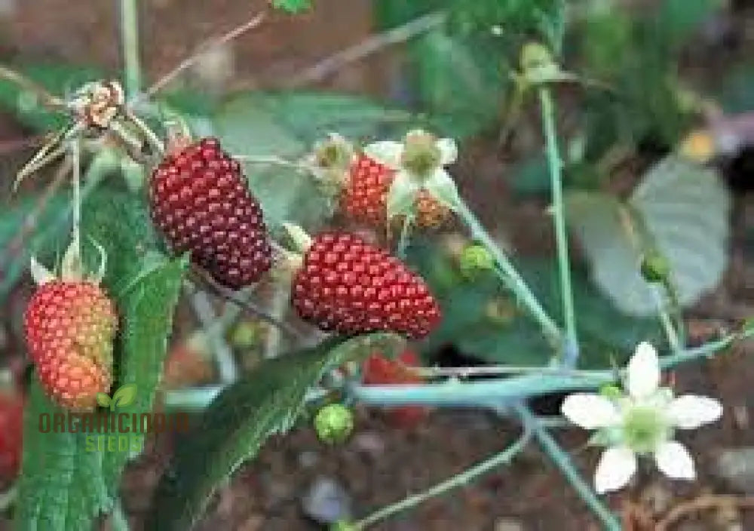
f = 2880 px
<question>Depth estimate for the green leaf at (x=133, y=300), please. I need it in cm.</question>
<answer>60.5cm.</answer>
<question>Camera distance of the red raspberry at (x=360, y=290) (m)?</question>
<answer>Depth: 0.597m.</answer>
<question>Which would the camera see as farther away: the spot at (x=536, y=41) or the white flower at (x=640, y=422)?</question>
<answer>The spot at (x=536, y=41).</answer>
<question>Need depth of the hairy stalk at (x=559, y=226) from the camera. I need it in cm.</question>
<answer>It's about 63.9cm away.</answer>
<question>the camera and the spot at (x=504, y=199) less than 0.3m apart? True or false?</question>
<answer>false</answer>
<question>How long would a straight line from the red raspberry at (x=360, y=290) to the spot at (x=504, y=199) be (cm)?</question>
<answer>Straight line: 22.4cm.</answer>
